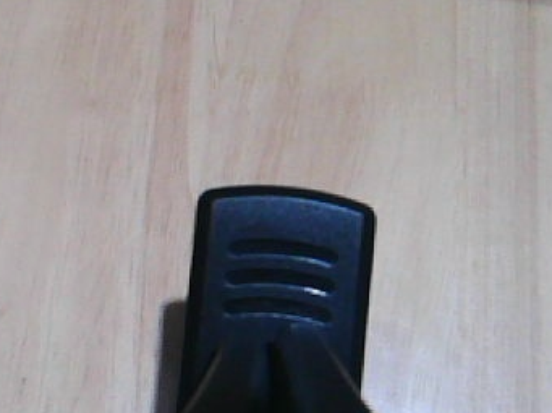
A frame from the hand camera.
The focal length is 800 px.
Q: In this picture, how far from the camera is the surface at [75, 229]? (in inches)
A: About 8.9 in from the camera.
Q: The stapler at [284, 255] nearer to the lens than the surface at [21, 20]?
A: Yes
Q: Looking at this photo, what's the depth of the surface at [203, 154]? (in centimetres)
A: I'd estimate 23.6 cm.
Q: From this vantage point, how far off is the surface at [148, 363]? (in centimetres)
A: Close to 21.5 cm.
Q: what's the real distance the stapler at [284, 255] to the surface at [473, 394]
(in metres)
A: The distance is about 0.108 m.
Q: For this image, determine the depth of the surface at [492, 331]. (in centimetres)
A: Roughly 22.1 cm from the viewpoint.
